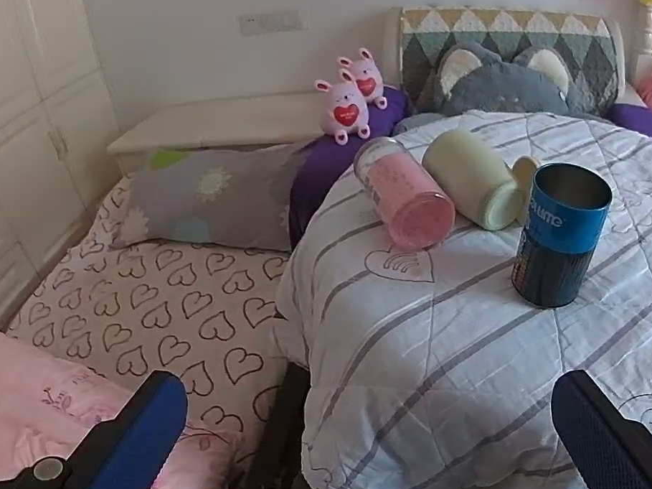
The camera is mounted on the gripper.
- the pink cup at column 405, row 193 distance from the blue cup at column 561, row 235: 15.3 cm.
- the pink cup at column 405, row 193_width: 6.3 cm.
- farther from viewpoint the striped quilt at column 520, row 350 vs the pale yellow cup at column 473, row 179: The pale yellow cup.
